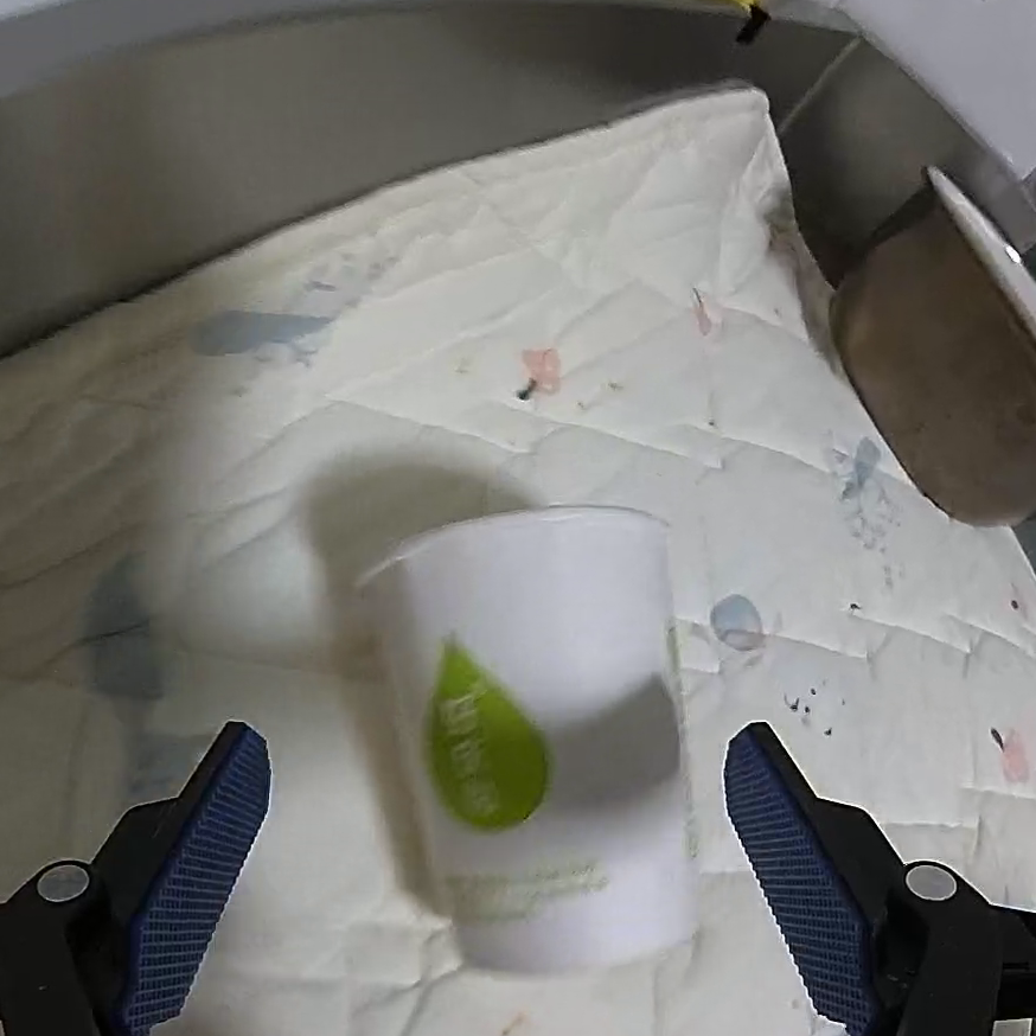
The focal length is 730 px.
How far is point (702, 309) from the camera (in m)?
0.295
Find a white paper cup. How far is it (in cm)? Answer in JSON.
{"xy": [551, 737], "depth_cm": 12.3}
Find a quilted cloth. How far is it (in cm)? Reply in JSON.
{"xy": [18, 512], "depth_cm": 13.2}
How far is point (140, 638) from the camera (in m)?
0.154
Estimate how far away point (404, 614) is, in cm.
13.4
